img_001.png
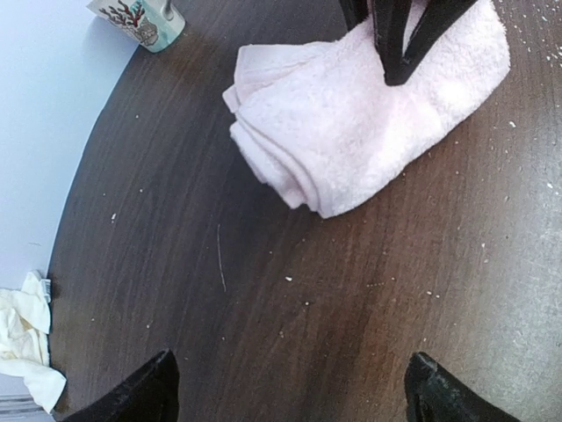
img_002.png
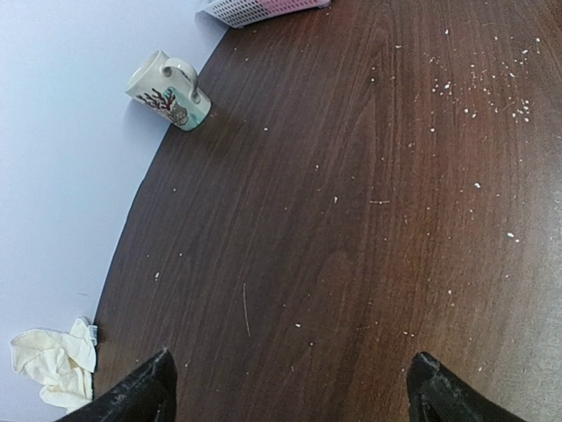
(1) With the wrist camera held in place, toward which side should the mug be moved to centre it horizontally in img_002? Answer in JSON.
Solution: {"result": "right"}
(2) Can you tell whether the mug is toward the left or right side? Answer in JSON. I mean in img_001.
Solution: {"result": "left"}
